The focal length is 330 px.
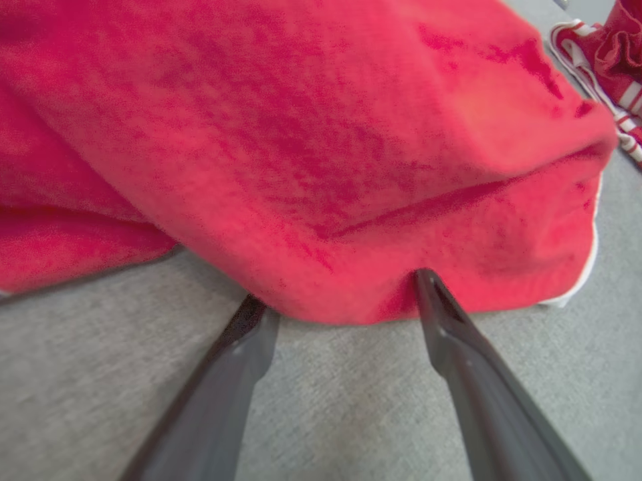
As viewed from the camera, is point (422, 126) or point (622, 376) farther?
point (622, 376)

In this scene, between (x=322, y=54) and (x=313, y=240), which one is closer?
(x=322, y=54)

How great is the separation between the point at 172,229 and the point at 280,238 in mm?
24

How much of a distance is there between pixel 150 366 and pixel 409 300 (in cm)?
7.8

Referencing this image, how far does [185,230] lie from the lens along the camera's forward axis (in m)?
0.08

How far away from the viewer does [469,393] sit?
6.2 cm

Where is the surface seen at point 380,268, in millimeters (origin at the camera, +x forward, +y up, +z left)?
(98, -9, -18)

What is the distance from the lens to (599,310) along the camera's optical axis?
0.483ft

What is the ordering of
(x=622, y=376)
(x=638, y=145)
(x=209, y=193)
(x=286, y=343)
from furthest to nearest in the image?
1. (x=638, y=145)
2. (x=622, y=376)
3. (x=286, y=343)
4. (x=209, y=193)

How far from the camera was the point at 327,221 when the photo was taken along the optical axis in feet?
0.29

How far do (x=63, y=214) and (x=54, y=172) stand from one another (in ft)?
0.04

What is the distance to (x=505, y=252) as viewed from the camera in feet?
0.36

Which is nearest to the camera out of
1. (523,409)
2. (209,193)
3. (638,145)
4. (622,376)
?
(523,409)

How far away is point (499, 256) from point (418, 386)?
5.4 centimetres

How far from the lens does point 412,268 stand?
0.10m

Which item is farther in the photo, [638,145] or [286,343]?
[638,145]

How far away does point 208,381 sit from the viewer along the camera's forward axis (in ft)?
0.22

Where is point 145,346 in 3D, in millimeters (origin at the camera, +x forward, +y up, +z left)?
(93, -29, 48)

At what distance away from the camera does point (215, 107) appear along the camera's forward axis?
71 mm

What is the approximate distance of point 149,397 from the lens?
88mm

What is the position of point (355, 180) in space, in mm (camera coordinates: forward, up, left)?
(81, 15, -9)

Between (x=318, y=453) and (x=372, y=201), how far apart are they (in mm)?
72

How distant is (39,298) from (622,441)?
22.1 centimetres
